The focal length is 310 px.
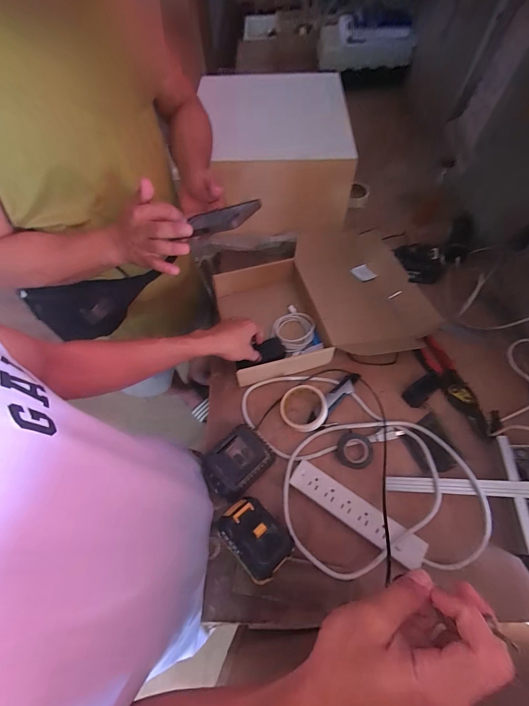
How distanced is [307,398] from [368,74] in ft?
4.905

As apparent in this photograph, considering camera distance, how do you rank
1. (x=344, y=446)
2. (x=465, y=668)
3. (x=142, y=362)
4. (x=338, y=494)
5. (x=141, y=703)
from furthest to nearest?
(x=344, y=446), (x=338, y=494), (x=142, y=362), (x=141, y=703), (x=465, y=668)

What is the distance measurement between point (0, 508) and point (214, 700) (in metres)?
0.237

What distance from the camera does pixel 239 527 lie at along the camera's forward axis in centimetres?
46.7

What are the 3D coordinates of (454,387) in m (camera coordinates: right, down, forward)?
(0.386, 0.072, 0.619)

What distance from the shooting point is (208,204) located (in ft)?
1.937

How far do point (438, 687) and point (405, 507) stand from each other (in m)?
0.375

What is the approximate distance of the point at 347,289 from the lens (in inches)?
32.35

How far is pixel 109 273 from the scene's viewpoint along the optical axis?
619 mm

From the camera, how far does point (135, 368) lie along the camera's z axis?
471mm

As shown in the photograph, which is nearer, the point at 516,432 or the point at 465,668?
the point at 465,668

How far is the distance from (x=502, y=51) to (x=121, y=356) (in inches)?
39.29

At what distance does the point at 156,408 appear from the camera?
4.719 ft

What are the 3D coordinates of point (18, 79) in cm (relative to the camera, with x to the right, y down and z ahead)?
(-37.4, -41.4, 48.0)

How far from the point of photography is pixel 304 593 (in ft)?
1.472

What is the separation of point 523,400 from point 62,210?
0.953m

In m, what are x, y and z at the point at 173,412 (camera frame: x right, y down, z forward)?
(-0.436, 0.287, 1.458)

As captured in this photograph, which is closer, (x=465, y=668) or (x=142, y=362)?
(x=465, y=668)

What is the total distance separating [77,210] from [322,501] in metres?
0.680

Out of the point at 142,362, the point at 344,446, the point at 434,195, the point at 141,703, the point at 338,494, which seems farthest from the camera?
the point at 434,195

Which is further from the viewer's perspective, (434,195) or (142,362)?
(434,195)

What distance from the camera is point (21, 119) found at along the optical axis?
1.665 feet

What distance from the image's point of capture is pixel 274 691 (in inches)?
8.79
